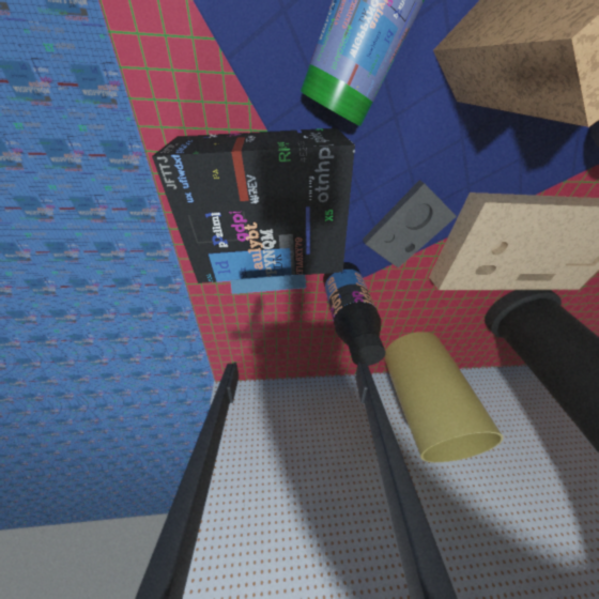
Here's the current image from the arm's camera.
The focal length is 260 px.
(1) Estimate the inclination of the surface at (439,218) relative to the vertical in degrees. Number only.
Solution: 90
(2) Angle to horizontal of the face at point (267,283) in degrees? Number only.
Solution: 38
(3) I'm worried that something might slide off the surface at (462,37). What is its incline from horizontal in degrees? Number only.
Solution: 90
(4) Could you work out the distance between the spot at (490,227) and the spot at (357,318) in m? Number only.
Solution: 0.162
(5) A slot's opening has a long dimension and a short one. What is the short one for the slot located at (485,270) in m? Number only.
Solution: 0.013
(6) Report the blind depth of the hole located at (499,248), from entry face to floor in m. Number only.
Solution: 0.009
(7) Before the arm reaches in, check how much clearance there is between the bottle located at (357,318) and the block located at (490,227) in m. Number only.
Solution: 0.089
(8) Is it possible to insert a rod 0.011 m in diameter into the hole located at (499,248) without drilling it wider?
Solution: yes
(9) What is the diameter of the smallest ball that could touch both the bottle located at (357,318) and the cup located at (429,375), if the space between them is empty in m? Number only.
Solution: 0.134
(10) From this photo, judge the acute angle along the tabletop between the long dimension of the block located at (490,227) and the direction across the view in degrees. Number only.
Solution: 4
